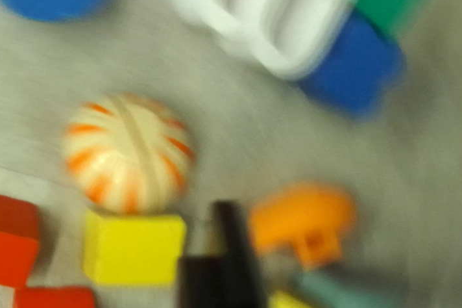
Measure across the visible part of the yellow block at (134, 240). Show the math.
True span ≈ 3.4 cm
Edges: (132, 286), (136, 215)
Span in the image = √((136 - 132)² + (286 - 215)²) = 71 px
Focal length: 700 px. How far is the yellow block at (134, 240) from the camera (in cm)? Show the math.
Distance = focal length × true span / span in the image = 700 × 3.4 / 71 = 33.5 cm
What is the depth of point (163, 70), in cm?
33.3
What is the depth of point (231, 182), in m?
0.363
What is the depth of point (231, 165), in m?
0.360
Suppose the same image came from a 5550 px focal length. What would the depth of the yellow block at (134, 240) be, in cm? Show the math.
Distance = focal length × true span / span in the image = 5550 × 3.4 / 71 = 265.8 cm
